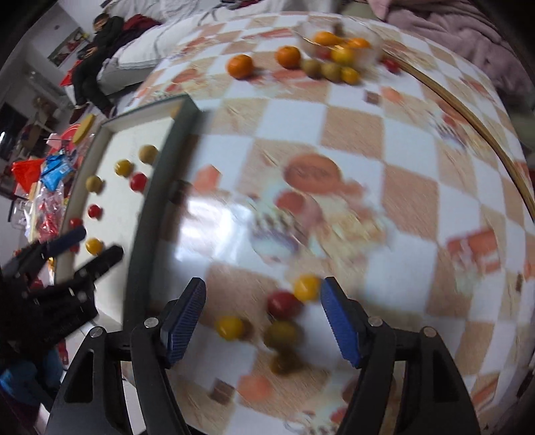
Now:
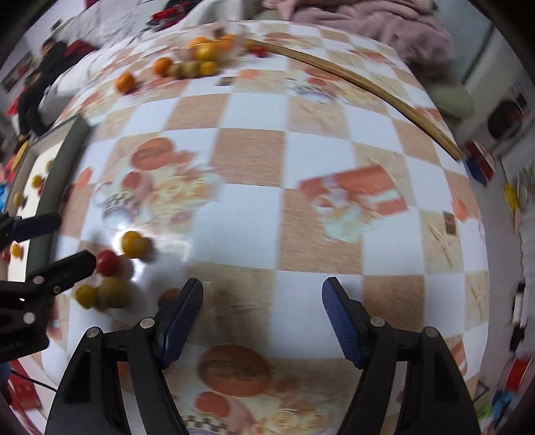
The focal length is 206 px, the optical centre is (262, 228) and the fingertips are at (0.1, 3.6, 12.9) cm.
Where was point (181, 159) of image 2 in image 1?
[350, 190]
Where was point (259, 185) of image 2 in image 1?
[422, 239]
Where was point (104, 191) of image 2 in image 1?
[248, 206]
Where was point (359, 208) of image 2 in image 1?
[476, 268]
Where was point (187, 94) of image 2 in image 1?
[334, 103]
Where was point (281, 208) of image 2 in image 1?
[434, 264]
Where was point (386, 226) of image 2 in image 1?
[486, 282]
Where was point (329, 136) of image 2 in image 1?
[466, 194]
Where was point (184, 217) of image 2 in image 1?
[362, 262]
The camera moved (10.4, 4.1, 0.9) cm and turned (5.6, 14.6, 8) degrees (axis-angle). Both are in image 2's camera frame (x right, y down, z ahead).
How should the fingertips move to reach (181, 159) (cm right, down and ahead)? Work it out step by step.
In image 1: (350, 190)
Lens distortion: too large to triangulate
Depth by eye: about 17.2 cm
Right of the camera: about -7.5 cm
Down from the camera: about -6.4 cm
From the fingertips = (right, down, depth) - fingertips = (-7.5, -6.4, 17.2) - (0.1, 3.6, 12.9) = (-7.6, -10.0, 4.3) cm
Between the fingers? no
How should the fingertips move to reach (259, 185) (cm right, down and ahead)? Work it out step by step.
In image 1: (422, 239)
Lens distortion: too large to triangulate
Depth by eye: about 16.1 cm
Right of the camera = (x - centre x) * depth / focal length = (259 - 262) * 16.1 / 206 = -0.2 cm
Down from the camera = (y - centre y) * depth / focal length = (185 - 228) * 16.1 / 206 = -3.4 cm
From the fingertips = (right, down, depth) - fingertips = (-0.2, -3.4, 16.1) - (0.1, 3.6, 12.9) = (-0.3, -7.0, 3.2) cm
Between the fingers? no
